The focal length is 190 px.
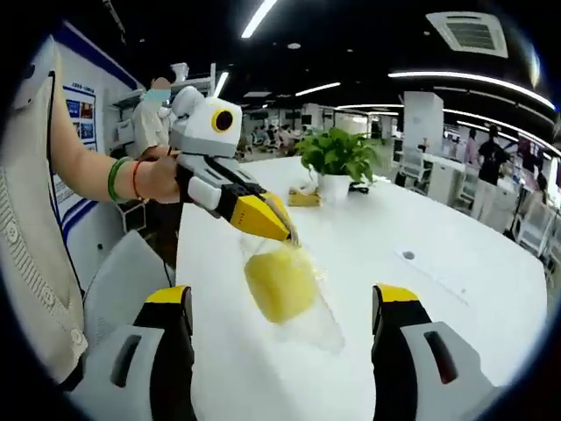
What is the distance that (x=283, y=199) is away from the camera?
2.824 ft

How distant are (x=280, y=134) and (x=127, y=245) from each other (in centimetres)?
544.3

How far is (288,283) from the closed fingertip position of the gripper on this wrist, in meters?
0.023

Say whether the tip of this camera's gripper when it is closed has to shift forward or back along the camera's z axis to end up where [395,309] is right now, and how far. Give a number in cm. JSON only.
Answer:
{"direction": "back", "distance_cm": 5.8}

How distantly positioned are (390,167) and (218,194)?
16.002 ft

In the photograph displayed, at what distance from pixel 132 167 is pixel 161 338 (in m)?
0.246

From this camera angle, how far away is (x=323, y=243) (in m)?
0.532

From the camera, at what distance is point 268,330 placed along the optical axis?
0.285 meters

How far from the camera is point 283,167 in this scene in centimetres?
153.8

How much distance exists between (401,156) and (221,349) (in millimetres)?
3780

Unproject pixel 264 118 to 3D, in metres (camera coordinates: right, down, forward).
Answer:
(-0.535, -2.743, 5.256)

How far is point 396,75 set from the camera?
104.43 inches

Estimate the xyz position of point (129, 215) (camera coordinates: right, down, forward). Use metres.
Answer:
(-1.466, 0.075, 1.338)

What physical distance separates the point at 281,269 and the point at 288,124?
19.264 ft

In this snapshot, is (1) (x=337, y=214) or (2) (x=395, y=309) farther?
(1) (x=337, y=214)

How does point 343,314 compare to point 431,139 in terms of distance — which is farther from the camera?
point 431,139

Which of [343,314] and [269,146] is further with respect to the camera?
[269,146]

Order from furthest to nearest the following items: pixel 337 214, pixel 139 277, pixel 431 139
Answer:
1. pixel 431 139
2. pixel 337 214
3. pixel 139 277

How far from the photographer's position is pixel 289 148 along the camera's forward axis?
207.06 inches

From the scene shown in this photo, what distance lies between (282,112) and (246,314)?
5.862m

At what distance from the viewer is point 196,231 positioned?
0.624 meters

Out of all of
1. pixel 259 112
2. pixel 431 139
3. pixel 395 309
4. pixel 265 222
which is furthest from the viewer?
pixel 259 112

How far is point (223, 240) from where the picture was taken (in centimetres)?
56.5

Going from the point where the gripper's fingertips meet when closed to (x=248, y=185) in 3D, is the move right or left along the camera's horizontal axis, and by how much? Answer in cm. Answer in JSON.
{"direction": "left", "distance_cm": 4.4}

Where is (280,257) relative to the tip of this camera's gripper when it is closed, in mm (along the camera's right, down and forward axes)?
(-13, -14, 24)

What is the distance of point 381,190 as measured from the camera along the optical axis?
919 millimetres

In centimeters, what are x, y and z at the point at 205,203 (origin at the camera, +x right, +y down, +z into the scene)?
(-6.7, -0.3, 15.3)
